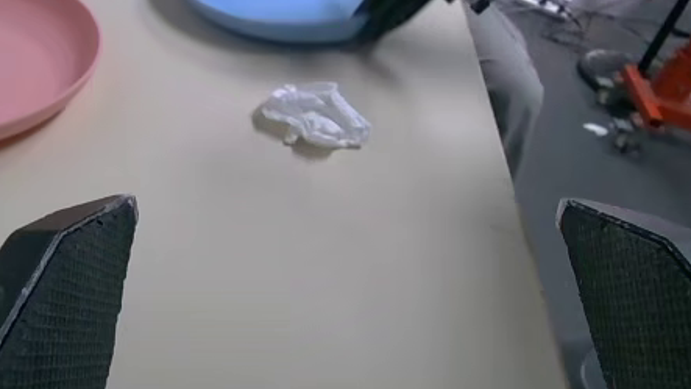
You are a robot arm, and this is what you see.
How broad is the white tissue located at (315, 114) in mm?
60 mm.
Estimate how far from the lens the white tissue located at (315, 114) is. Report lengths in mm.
379 mm.
